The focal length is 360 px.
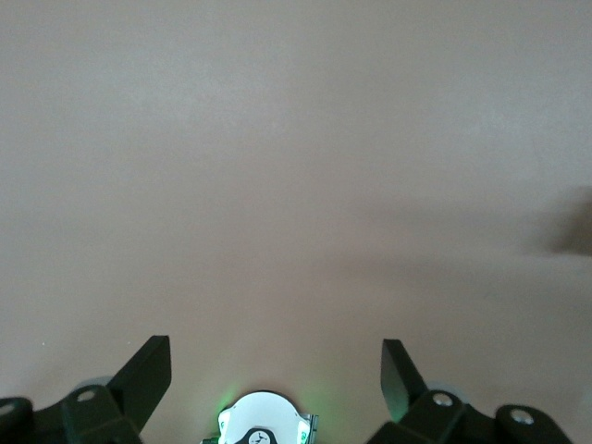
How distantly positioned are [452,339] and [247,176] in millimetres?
480

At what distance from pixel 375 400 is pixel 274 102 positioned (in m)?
0.591

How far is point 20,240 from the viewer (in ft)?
2.194

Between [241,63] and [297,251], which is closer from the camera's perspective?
[241,63]

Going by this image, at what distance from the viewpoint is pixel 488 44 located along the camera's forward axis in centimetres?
54.5

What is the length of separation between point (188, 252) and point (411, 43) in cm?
51.1

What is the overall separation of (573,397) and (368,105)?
671mm

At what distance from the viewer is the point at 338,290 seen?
2.148 ft

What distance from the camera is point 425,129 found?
57.9cm

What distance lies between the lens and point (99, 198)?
0.641 metres

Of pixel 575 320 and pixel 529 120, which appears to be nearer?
pixel 529 120

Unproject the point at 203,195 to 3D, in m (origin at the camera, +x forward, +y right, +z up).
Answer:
(0.628, -0.167, 0.053)

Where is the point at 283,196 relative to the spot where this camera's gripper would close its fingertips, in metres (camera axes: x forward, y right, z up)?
(0.455, -0.016, 0.113)

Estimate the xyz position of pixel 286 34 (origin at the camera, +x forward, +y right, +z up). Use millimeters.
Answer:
(559, -19, 300)

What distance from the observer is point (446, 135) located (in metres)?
0.580

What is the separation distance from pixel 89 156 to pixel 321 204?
415 millimetres

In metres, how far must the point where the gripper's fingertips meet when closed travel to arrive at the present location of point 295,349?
0.552

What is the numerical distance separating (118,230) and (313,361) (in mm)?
439

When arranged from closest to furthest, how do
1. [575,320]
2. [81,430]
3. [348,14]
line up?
[81,430] → [348,14] → [575,320]

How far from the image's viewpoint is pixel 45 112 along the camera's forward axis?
24.03 inches

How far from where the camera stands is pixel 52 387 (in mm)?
744

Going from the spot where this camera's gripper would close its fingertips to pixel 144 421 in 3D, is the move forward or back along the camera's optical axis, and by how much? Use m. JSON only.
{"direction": "back", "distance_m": 0.035}

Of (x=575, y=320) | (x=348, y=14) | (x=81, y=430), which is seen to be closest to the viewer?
(x=81, y=430)

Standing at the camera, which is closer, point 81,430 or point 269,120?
point 81,430

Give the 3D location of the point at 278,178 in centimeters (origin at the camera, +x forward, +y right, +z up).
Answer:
(61.2, -3.4, 8.1)

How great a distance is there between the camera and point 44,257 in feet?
2.212

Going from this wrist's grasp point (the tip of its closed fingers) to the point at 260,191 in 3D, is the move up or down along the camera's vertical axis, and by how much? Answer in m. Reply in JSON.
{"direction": "up", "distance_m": 0.121}
